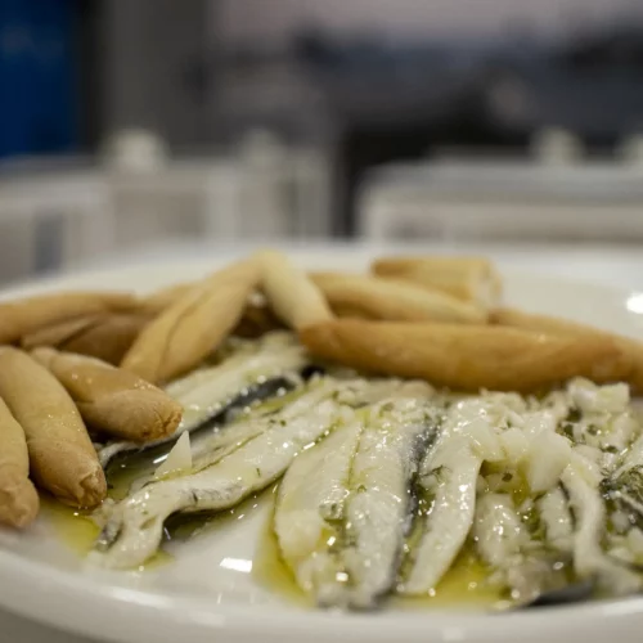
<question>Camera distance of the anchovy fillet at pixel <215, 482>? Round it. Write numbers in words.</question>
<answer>twenty-eight centimetres</answer>
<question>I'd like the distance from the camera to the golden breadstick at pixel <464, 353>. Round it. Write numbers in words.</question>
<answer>thirty-five centimetres</answer>
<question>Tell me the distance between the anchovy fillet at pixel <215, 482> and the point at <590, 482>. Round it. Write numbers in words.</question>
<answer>nine centimetres</answer>
